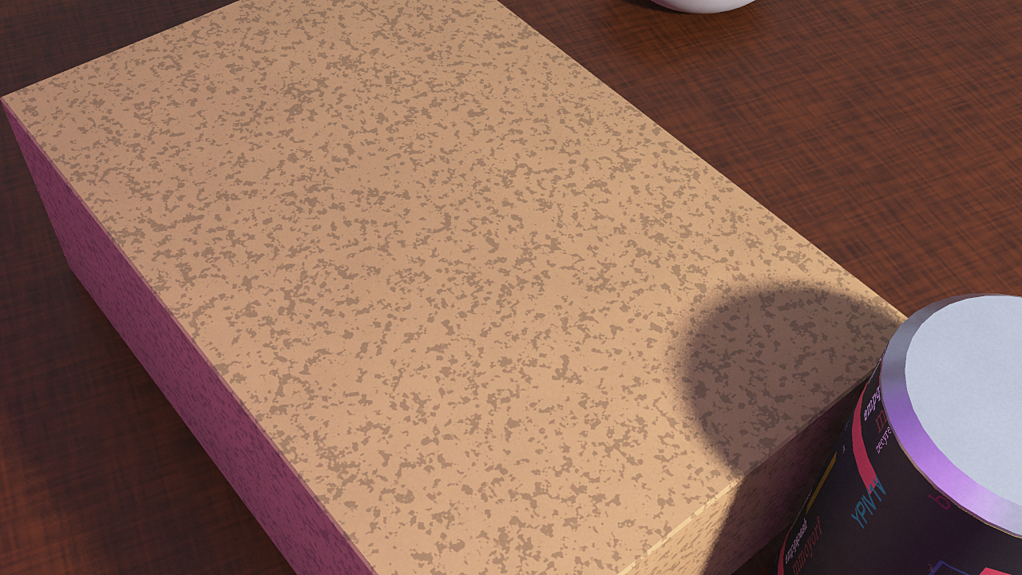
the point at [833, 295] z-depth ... 30.2 centimeters.
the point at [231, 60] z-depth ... 35.5 centimeters.
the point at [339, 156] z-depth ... 32.8 centimeters.
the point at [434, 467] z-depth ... 26.2 centimeters.
